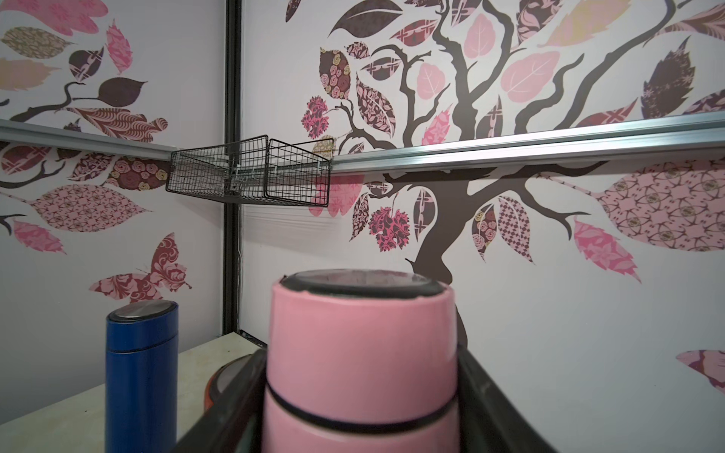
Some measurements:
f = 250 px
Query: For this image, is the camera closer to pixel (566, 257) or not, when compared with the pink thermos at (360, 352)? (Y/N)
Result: N
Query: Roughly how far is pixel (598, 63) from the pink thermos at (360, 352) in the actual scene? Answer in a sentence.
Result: I'd say 0.460 m.
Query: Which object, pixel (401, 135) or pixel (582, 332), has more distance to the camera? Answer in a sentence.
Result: Pixel (401, 135) is farther.
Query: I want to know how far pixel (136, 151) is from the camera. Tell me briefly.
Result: Close to 0.551 m.
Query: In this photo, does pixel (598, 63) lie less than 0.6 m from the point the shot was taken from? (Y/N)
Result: Y
